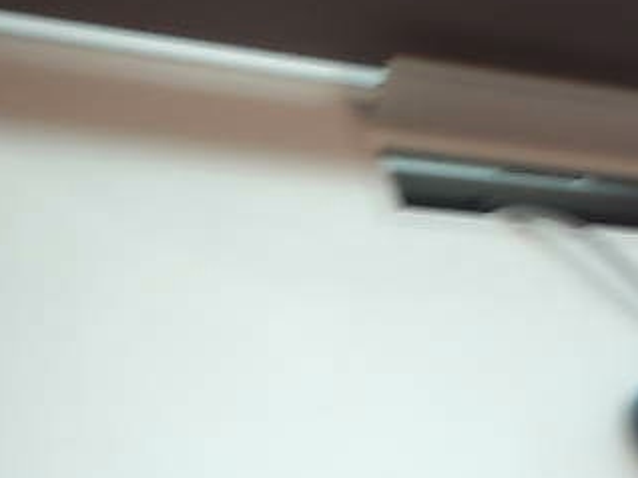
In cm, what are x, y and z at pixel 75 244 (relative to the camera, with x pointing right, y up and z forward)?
(-13.8, -0.3, 51.1)

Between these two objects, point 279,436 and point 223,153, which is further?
point 223,153

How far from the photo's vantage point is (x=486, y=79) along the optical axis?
68.4 centimetres

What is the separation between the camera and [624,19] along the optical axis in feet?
2.28

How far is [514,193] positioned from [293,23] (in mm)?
200

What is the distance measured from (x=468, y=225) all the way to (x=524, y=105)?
0.419ft

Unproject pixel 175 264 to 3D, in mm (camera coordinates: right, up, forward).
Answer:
(-83, -14, 523)

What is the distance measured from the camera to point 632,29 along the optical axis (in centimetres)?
70.3

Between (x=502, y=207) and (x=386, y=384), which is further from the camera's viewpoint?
(x=502, y=207)

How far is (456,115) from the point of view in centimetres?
69.7

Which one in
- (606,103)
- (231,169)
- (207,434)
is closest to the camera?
(207,434)

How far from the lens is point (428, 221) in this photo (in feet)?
2.04

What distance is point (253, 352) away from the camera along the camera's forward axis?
0.49 m

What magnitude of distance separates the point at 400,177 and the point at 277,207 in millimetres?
106

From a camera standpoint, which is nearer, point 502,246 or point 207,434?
point 207,434

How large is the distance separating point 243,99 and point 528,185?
8.64 inches

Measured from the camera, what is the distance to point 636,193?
28.46 inches

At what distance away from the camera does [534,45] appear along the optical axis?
70.0 centimetres

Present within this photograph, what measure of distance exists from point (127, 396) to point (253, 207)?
0.18 m

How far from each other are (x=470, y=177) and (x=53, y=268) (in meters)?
0.32

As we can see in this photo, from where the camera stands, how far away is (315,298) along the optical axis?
1.754ft

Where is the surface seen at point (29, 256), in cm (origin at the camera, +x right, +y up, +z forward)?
(-15.9, -0.9, 49.5)

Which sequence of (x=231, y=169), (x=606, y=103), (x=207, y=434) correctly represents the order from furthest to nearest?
(x=606, y=103) → (x=231, y=169) → (x=207, y=434)
